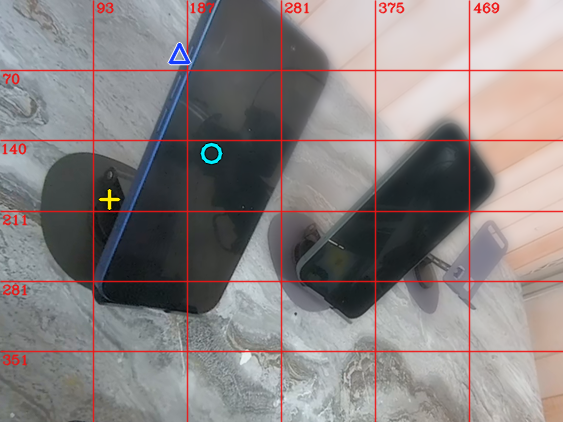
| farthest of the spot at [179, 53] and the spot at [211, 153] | the spot at [179, 53] |
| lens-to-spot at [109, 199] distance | 29 cm |
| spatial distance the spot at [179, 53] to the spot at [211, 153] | 18 cm |
